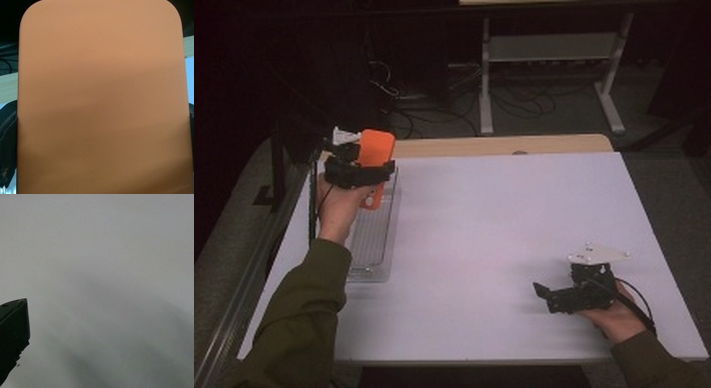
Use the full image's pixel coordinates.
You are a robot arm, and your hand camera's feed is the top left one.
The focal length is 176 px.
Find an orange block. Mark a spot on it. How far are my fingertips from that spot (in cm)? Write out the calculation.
Where the fingertips would meet: at (97, 108), depth ≈ 11.4 cm
Orange block: at (100, 100), depth ≈ 7.6 cm
Ahead = object depth - fingertip depth = 7.6 - 11.4 = -3.8 cm
Right of the fingertips ≈ -0.2 cm
Down from the fingertips ≈ -0.6 cm
Total distance = √(ahead² + right² + down²) = √((-3.8)² + (-0.2)² + (-0.6)²) = 3.9 cm
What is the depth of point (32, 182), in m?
0.073
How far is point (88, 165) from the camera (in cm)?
7.4
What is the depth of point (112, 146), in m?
0.075
